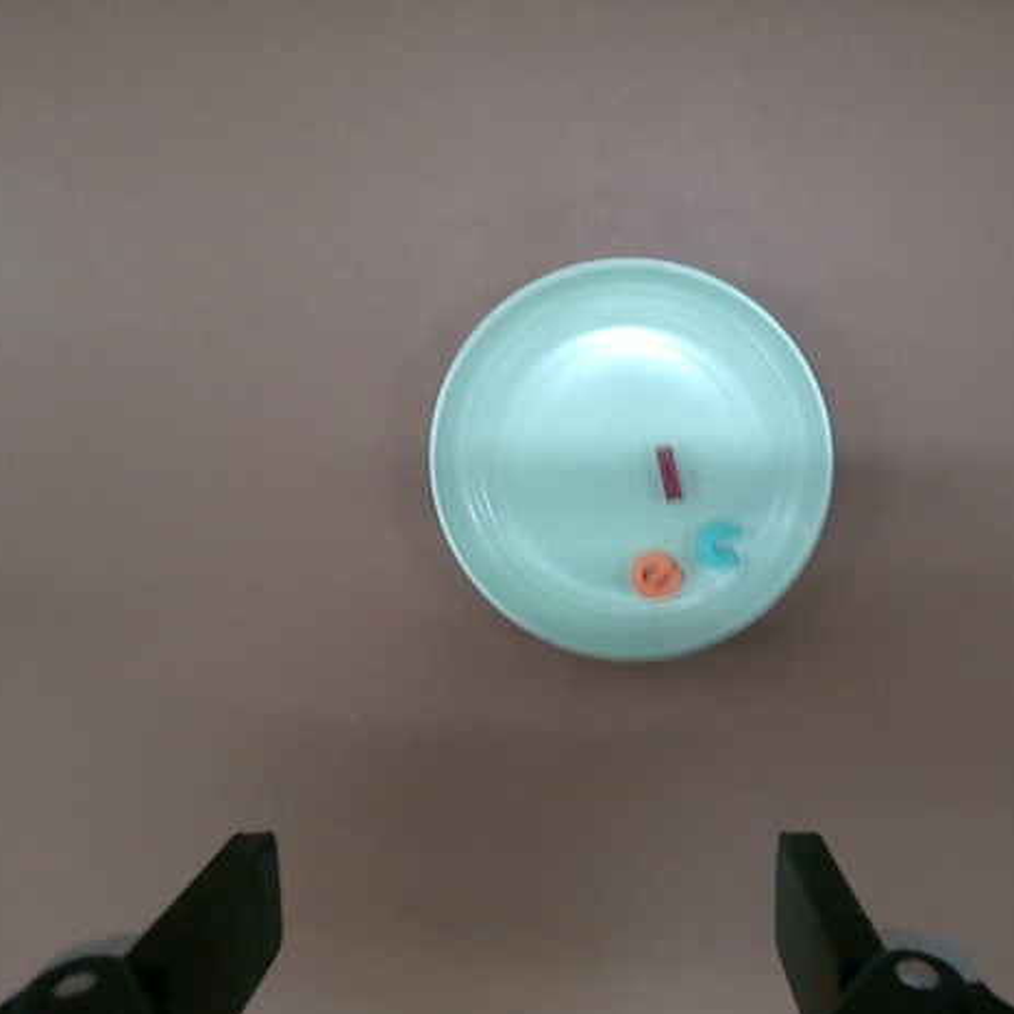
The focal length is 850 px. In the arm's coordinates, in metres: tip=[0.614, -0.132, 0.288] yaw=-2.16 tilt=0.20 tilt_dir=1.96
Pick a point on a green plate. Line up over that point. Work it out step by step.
Green plate: pixel (534, 438)
Spot straight below the gripper: (624, 513)
Gap right in the picture ≈ -0.046 m
Gap up in the picture ≈ 0.039 m
Picture right, in the arm's axes = (cos(yaw), sin(yaw)) = (cos(-2.16), sin(-2.16)) = (-0.556, -0.831)
Picture up, in the arm's axes = (-sin(yaw), cos(yaw)) = (0.831, -0.556)
Move = gap right · picture right + gap up · picture up = -0.046 · (-0.556, -0.831) + 0.039 · (0.831, -0.556) = (0.058, 0.017) m
Goal = tip + move = (0.614, -0.132) + (0.058, 0.017) = (0.672, -0.115) m
Length of the move = √(0.058² + 0.017²) = 0.060 m
Lined up before the move (within 0.02 m)? 0.060 ≥ 0.02, so no
